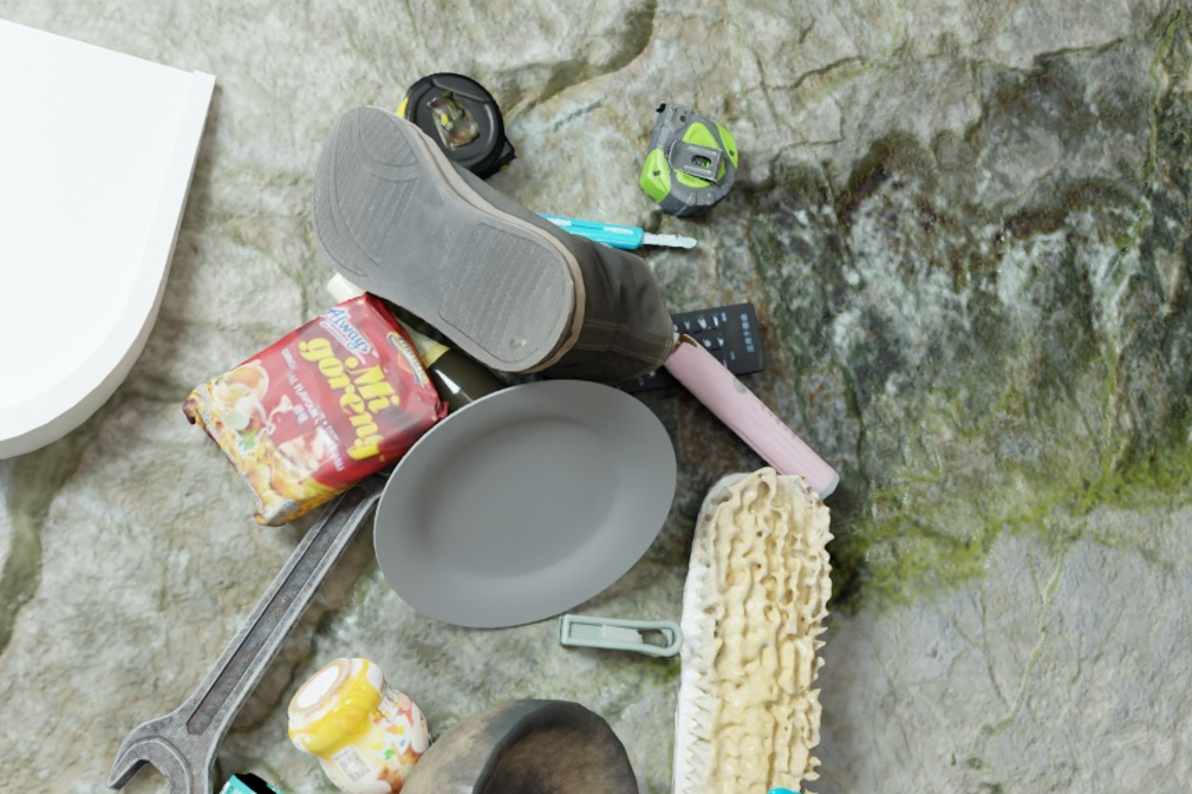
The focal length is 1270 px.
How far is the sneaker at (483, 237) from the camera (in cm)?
72.2
